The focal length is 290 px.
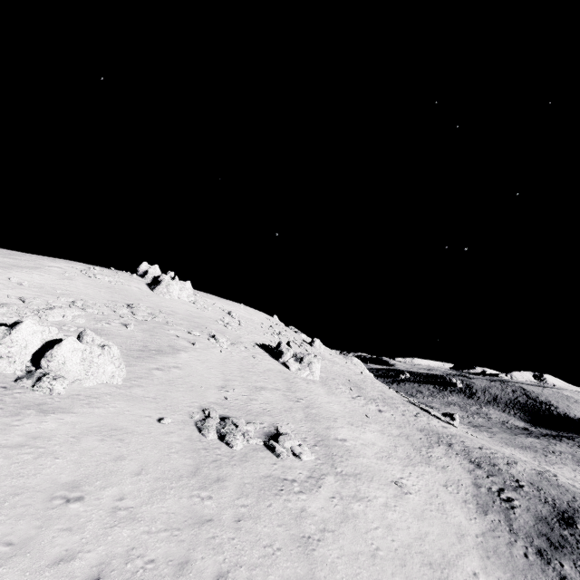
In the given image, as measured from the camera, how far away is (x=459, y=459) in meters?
24.6

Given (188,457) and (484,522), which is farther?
(484,522)

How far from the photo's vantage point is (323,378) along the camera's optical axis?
1483 inches

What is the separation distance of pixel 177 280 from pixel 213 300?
9800 mm

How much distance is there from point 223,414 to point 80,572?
36.3ft

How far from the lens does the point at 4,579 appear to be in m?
6.73

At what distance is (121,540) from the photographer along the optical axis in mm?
8508

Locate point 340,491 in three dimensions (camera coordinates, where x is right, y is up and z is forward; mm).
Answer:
(2595, -10403, 14961)

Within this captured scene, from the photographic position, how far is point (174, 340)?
27.7 meters

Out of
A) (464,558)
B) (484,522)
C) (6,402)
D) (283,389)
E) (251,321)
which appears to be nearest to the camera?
(6,402)

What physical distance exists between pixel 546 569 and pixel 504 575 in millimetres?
2719

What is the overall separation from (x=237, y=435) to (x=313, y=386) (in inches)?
673

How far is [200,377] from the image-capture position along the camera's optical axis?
22344mm

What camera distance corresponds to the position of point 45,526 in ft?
26.8

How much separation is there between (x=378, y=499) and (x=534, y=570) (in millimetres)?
7179

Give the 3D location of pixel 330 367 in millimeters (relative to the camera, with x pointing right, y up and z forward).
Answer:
(6718, -12908, 48312)

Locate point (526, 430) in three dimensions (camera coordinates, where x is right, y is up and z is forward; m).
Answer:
(59.94, -35.78, 73.62)

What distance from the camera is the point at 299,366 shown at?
34938 millimetres

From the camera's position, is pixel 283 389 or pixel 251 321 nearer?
pixel 283 389

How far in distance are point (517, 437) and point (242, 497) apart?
67.7 m

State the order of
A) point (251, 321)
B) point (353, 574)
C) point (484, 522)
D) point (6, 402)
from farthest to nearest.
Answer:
point (251, 321) → point (484, 522) → point (6, 402) → point (353, 574)

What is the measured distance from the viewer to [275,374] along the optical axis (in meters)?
30.2

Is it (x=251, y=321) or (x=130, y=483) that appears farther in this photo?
(x=251, y=321)
